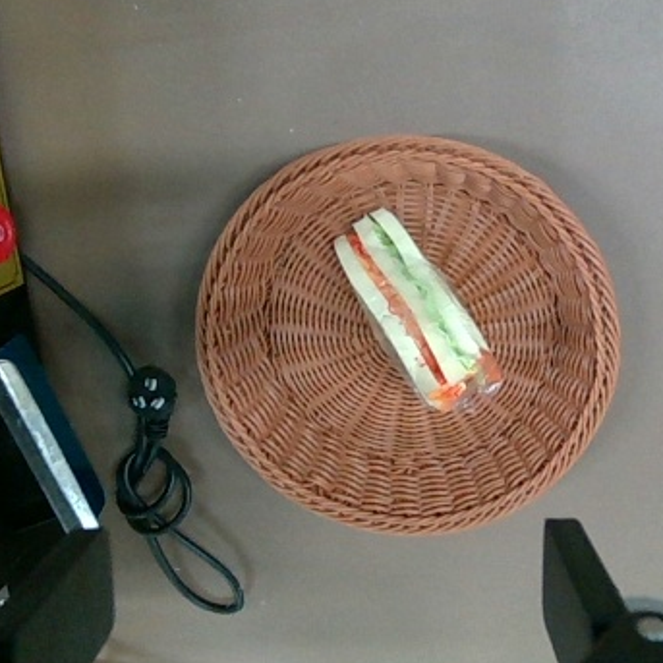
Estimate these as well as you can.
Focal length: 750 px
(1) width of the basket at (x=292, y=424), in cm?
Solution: 29.3 cm
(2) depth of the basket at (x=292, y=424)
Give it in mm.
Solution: 566 mm
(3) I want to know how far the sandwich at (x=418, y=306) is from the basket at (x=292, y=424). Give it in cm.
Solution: 16.2 cm
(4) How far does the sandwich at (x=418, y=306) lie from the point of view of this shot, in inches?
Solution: 18.8 in
